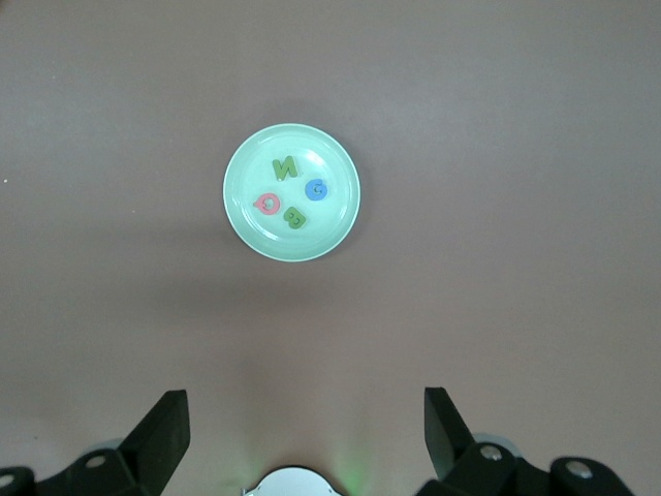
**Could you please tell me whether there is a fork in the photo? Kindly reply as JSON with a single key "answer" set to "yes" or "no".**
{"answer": "no"}

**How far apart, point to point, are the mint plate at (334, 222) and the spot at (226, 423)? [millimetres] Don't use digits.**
Three hundred ninety-three millimetres

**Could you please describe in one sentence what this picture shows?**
The picture shows a mint-green plate holding four small colourful letter-shaped pieces on a plain greyish surface, with black gripper parts visible at the bottom edge.

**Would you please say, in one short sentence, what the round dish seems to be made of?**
It seems to be made of plastic.

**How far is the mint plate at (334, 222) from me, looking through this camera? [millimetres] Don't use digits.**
Six hundred millimetres

